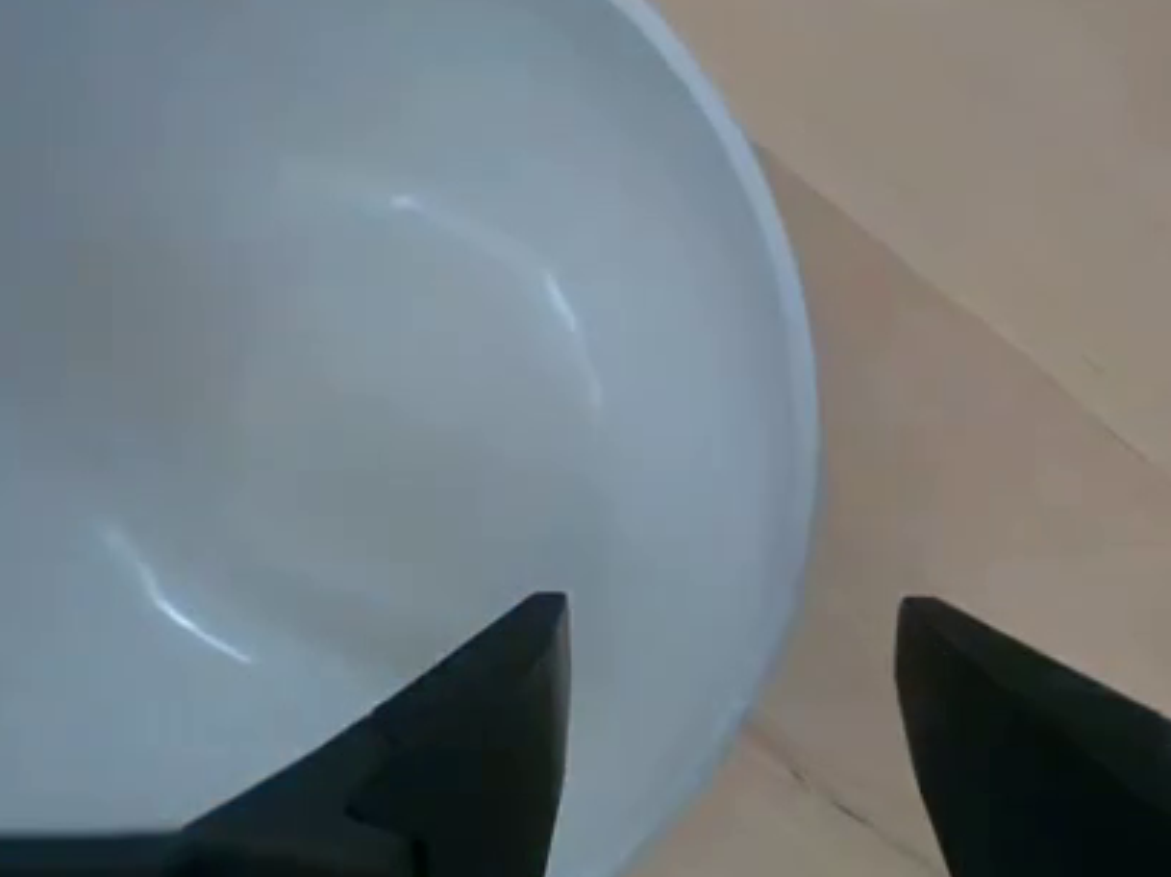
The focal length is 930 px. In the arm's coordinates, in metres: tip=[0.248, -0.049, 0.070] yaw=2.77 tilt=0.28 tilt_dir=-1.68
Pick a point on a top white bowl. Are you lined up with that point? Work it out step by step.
Top white bowl: at (278, 350)
Going straight down, the gripper lands at: (751, 617)
Offset right in the picture ≈ -0.090 m
Offset up in the picture ≈ 0.037 m
Picture right, in the arm's axes = (cos(yaw), sin(yaw)) = (cos(2.77), sin(2.77)) = (-0.932, 0.363)
Picture up, in the arm's axes = (-sin(yaw), cos(yaw)) = (-0.363, -0.932)
Move = offset right × picture right + offset up × picture up = -0.090 × (-0.932, 0.363) + 0.037 × (-0.363, -0.932) = (0.070, -0.067) m
Target = tip + move = (0.248, -0.049) + (0.070, -0.067) = (0.318, -0.116) m
Distance to move = √(0.070² + (-0.067)²) = 0.097 m
Lined up (within 0.02 m)? 0.097 ≥ 0.02, so no
